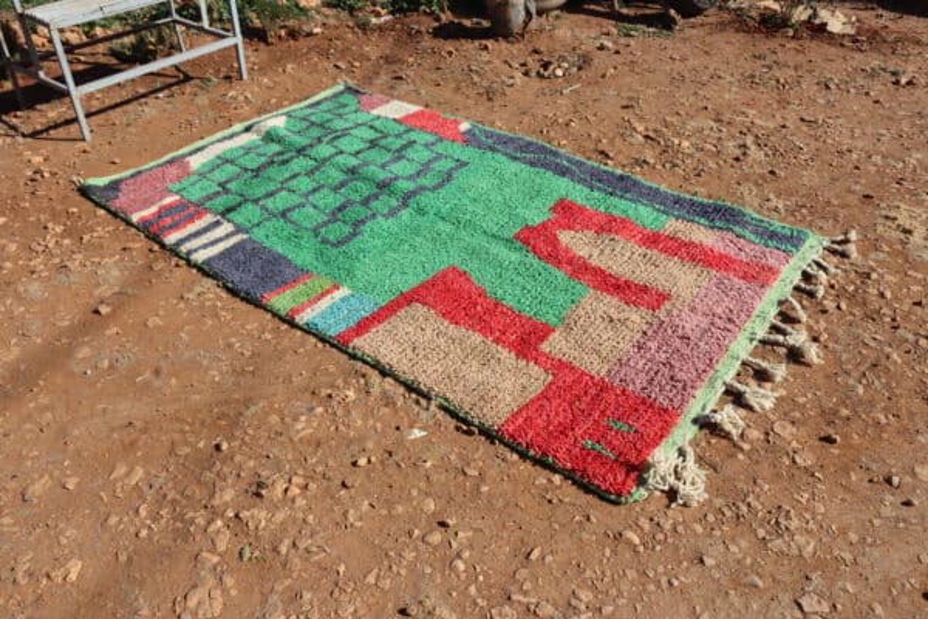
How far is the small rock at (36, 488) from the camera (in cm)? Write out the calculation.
Edge pixels: (49, 475), (24, 501)
Physical size ≈ 12.8 cm
Apparent size = √((49 - 24)² + (501 - 475)²) = 36 px
Focal length ≈ 770 px
Depth = focal length · physical size / apparent size = 770 · 12.8 / 36 = 273.8 cm
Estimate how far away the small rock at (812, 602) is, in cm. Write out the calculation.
Edge pixels: (801, 595), (828, 612)
Physical size ≈ 9.8 cm
Apparent size = √((828 - 801)² + (612 - 595)²) = 32 px
Depth = focal length · physical size / apparent size = 770 · 9.8 / 32 = 235.8 cm
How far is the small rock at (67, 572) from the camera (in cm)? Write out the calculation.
Edge pixels: (51, 580), (82, 562)
Physical size ≈ 11.8 cm
Apparent size = √((82 - 51)² + (580 - 562)²) = 36 px
Depth = focal length · physical size / apparent size = 770 · 11.8 / 36 = 252.4 cm
